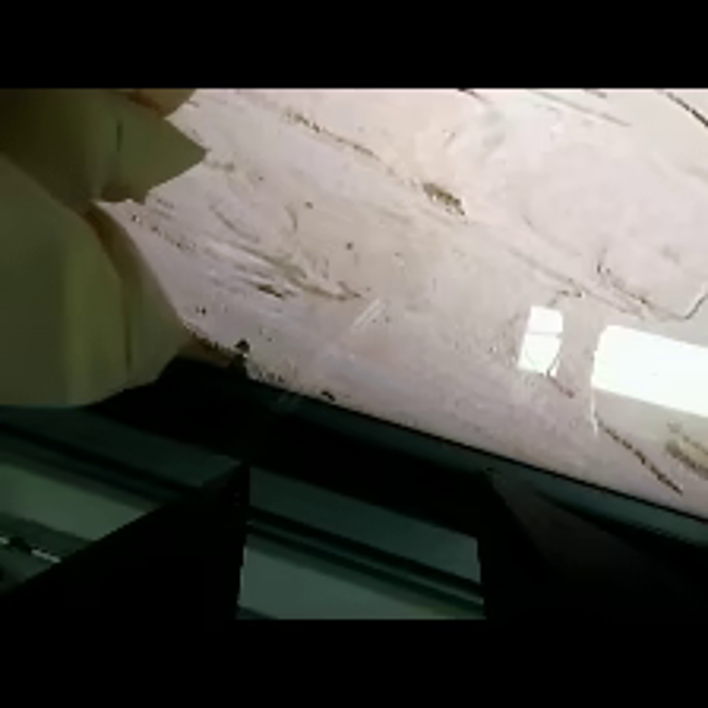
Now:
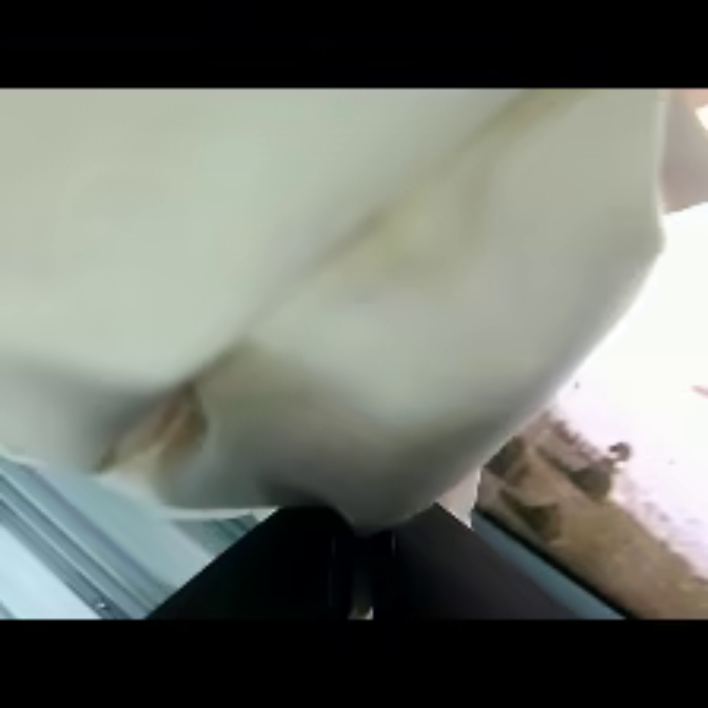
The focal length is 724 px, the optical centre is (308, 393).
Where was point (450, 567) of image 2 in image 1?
on the gripper
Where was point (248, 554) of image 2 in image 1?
on the gripper
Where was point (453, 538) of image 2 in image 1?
on the gripper
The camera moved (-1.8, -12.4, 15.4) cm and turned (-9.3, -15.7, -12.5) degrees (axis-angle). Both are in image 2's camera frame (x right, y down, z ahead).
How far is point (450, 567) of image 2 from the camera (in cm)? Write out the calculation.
In image 1: it moves with the camera, so can't triangulate
Depth by eye ~ 11.8 cm
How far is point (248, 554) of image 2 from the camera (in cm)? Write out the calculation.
In image 1: it moves with the camera, so can't triangulate
Depth by eye ~ 12.3 cm
